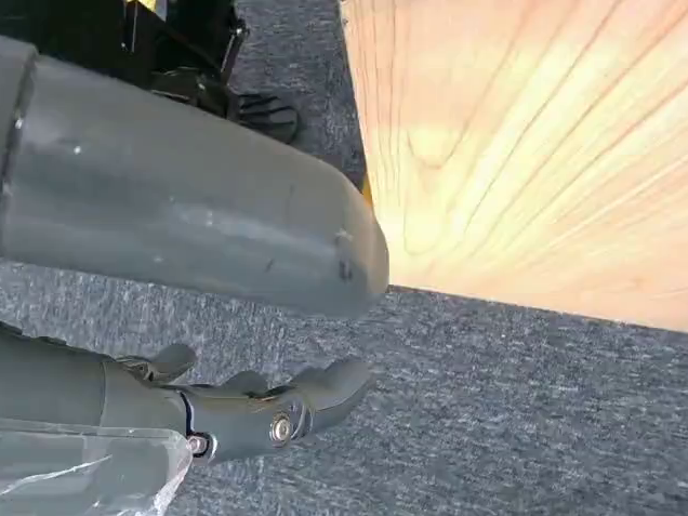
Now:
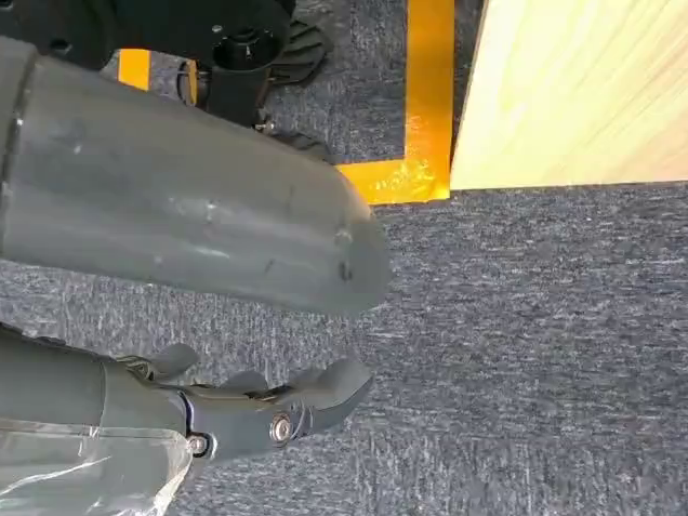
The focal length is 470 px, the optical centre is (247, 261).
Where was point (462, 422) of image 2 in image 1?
[362, 502]
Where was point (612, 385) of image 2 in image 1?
[498, 492]
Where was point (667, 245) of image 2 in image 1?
[566, 372]
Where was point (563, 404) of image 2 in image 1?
[452, 501]
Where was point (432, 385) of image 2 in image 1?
[341, 463]
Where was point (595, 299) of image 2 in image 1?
[496, 410]
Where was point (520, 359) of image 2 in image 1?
[423, 454]
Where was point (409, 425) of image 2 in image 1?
[314, 496]
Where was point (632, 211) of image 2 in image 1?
[541, 336]
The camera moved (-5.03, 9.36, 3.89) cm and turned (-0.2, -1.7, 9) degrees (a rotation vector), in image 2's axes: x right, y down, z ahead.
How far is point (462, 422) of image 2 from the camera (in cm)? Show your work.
Same point in image 1: (362, 502)
Lens distortion: small
With the camera's turn undone = (362, 502) rotated by (0.2, 1.7, -9) degrees = (413, 480)
Parallax in y = 480 - 422 = 58 px
Pixels from centre = 480 - 261 = 219 px
Depth = (focal length × move down - pixels from centre × move ahead) / parallax = (470 × 9.36 - 219 × 3.89) / 58 = (4399.2 - 851.91) / 58 = 3547.29 / 58 = 61.2 cm
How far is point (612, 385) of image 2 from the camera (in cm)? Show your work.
Same point in image 1: (498, 492)
Lens distortion: small
With the camera's turn undone = (498, 492) rotated by (0.2, 1.7, -9) degrees = (549, 450)
Parallax in y = 450 - 385 = 65 px
Pixels from centre = 450 - 261 = 189 px
Depth = (focal length × move down - pixels from centre × move ahead) / parallax = (470 × 9.36 - 189 × 3.89) / 65 = (4399.2 - 735.21) / 65 = 3663.99 / 65 = 56.4 cm
